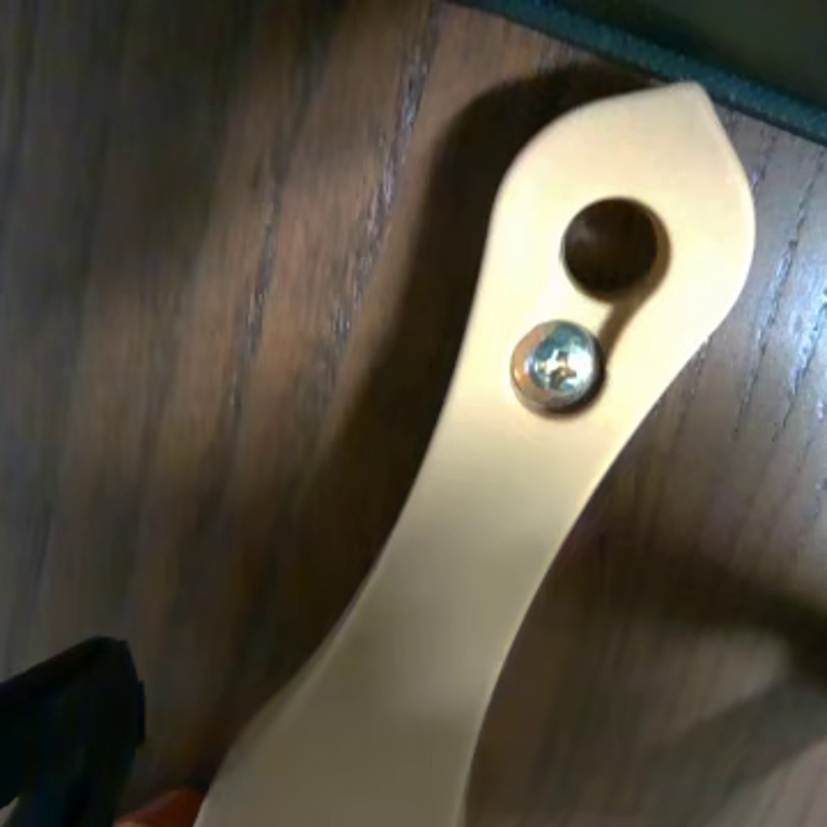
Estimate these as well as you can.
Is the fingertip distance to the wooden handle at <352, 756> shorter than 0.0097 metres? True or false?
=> False
